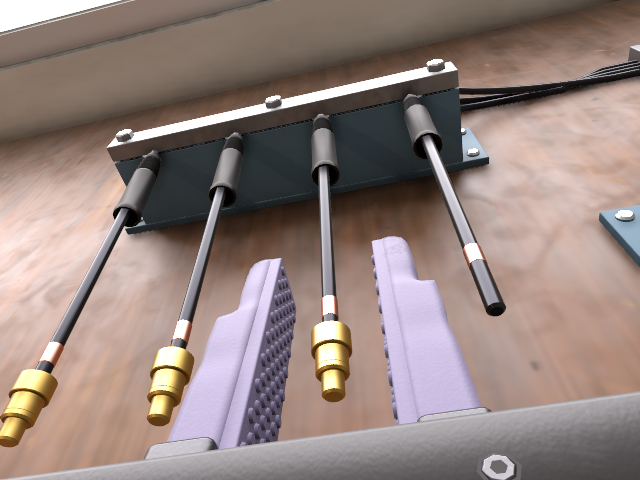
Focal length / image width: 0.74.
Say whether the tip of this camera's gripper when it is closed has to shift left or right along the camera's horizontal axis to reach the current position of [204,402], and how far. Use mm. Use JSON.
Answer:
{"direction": "left", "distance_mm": 27}

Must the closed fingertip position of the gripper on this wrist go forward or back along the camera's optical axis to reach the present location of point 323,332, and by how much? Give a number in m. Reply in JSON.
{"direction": "forward", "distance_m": 0.020}

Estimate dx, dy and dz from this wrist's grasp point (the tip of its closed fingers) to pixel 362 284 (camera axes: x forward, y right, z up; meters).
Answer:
(0.116, 0.020, -0.014)

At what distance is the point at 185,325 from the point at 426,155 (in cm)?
15.6

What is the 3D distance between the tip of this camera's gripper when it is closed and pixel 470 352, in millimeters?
97

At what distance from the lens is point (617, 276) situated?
0.758 ft

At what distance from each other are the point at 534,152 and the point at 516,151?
12 mm

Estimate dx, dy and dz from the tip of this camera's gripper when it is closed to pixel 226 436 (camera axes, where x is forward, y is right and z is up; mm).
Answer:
(-66, -21, -24)

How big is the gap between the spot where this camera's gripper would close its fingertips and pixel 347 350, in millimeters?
35

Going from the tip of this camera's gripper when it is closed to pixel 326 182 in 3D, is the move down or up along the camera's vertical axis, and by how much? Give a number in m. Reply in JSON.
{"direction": "up", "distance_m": 0.042}

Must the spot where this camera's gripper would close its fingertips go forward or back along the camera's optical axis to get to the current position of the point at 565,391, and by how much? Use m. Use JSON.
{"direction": "forward", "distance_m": 0.037}

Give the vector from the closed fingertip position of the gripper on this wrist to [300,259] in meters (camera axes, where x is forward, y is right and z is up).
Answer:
(0.148, -0.016, -0.001)

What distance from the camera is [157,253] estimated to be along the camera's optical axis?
345 mm

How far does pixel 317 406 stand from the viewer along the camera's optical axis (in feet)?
0.687

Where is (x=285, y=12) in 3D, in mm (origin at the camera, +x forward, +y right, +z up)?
(606, -44, 288)

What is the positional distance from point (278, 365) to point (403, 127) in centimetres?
24.3

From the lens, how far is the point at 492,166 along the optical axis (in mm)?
339

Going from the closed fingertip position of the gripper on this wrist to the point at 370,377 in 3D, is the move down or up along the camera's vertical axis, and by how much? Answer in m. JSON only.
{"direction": "down", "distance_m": 0.051}

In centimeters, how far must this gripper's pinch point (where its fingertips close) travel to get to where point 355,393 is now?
8.2

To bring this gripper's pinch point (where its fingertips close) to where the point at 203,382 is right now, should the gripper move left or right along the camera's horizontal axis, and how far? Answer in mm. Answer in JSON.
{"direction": "left", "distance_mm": 28}
